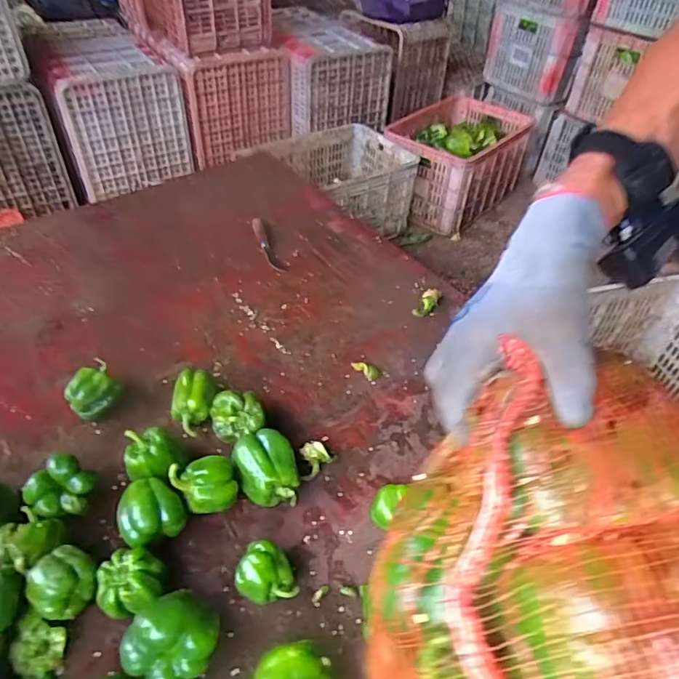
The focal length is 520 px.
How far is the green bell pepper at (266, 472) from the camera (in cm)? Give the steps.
Opposite edges: (266, 428), (266, 507)
Actual span ≈ 10.6 cm
Span in the image = 507 - 428 = 79 px
Distance from the camera = focal length · actual span / span in the image = 520 · 10.6 / 79 = 69.8 cm
